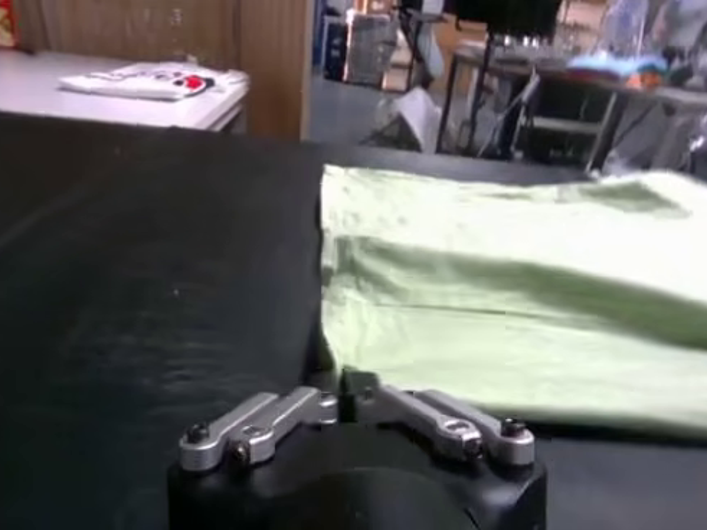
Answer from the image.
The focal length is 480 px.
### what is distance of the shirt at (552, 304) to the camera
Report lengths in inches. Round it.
12 inches

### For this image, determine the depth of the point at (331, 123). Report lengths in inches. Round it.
163 inches

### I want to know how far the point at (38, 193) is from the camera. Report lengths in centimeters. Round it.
38 centimeters

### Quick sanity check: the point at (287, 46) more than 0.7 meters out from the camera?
Yep

